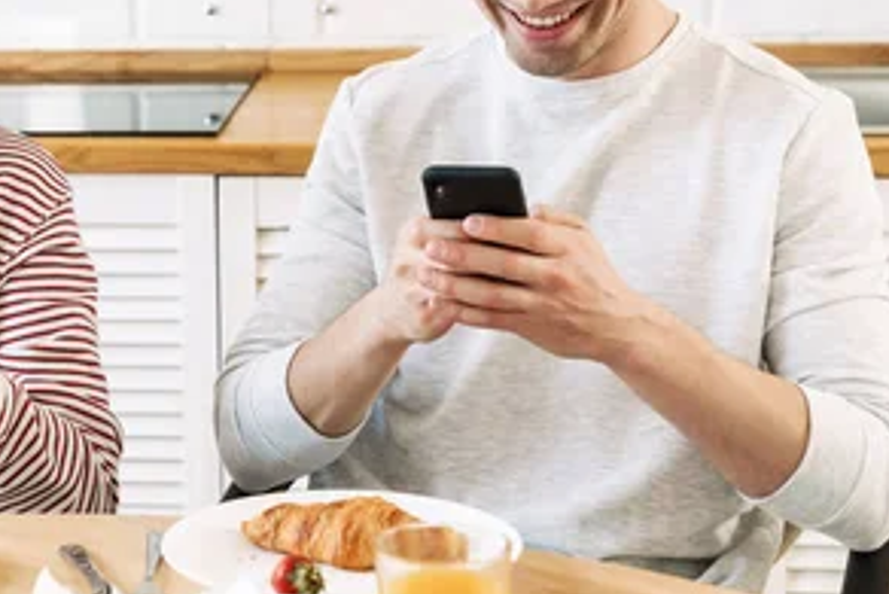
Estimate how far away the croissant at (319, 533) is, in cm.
171.0
